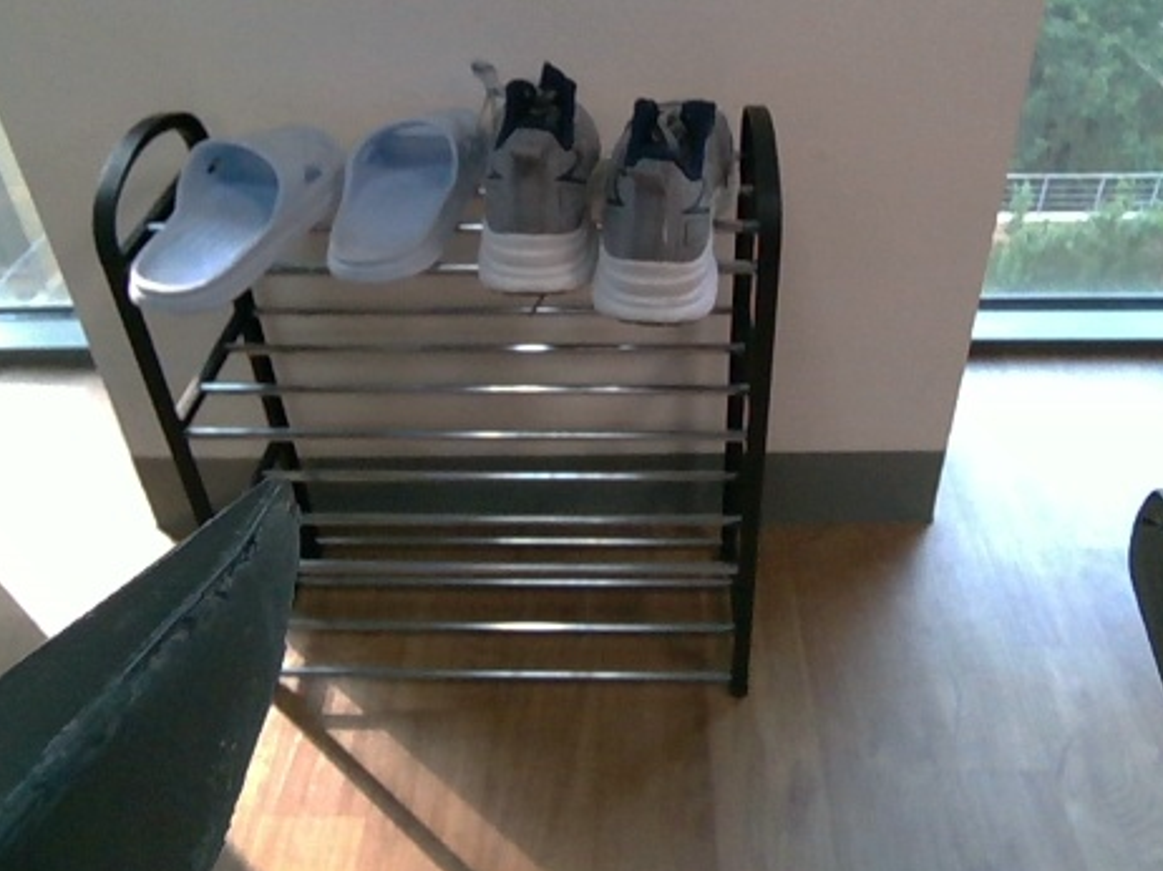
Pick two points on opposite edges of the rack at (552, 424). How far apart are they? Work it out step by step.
Physical size ~ 48.6 cm
Edges: (149, 400), (769, 400)
Size in the image = 769 - 149 = 620 px
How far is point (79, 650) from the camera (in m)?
0.07
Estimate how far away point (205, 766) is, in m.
0.08
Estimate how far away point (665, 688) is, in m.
0.94
